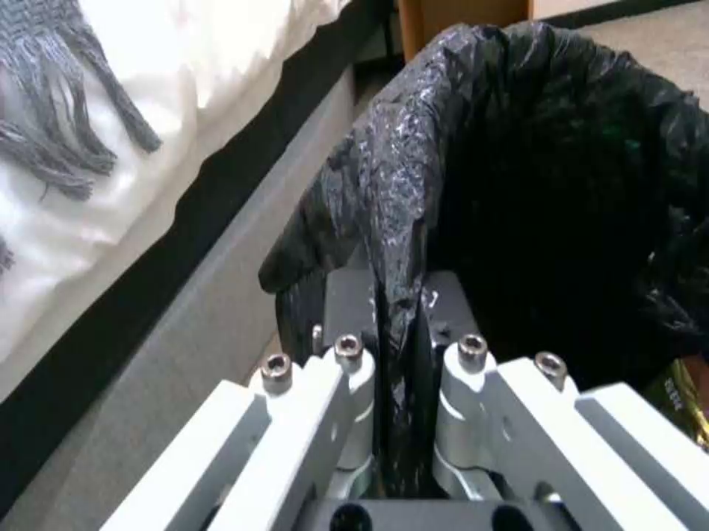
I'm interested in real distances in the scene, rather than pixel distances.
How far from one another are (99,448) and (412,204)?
0.420 meters

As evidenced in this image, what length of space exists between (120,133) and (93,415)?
21.8 cm

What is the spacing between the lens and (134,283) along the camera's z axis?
1.303 ft

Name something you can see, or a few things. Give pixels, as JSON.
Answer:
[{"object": "black bag", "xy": [517, 170]}, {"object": "gold wrapper", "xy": [684, 394]}]

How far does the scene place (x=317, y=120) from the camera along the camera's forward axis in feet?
2.630

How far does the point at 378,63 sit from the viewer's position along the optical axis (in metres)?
1.525

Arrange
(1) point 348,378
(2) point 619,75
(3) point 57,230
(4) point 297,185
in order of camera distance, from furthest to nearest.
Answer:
(4) point 297,185 > (3) point 57,230 > (2) point 619,75 > (1) point 348,378

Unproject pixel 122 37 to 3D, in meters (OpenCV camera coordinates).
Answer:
(-0.210, -0.155, 0.325)

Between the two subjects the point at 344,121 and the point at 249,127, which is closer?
the point at 249,127

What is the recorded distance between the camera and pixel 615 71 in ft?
0.547

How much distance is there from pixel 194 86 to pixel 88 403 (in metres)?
0.274

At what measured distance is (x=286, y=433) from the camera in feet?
0.228

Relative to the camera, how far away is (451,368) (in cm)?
9.1

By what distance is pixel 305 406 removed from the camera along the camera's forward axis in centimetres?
7.5

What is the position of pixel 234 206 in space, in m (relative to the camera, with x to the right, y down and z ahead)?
(-0.183, -0.067, 0.558)

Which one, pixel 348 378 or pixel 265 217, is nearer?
pixel 348 378

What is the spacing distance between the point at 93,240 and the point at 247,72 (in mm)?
266

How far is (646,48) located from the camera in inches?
42.51
